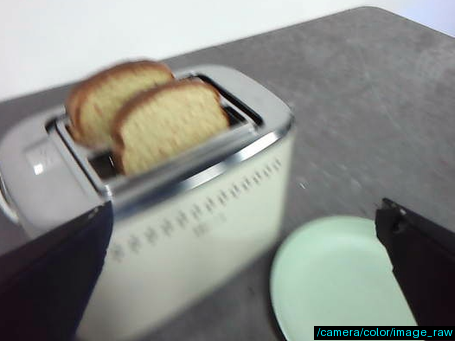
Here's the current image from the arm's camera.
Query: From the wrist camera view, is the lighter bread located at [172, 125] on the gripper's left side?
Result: yes
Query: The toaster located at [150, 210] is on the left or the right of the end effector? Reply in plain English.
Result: Should be left.
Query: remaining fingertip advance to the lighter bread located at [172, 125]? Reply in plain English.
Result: That'd be 0.192 m.
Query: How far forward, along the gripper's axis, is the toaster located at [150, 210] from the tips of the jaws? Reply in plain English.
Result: 0.136 m in the pointing direction.
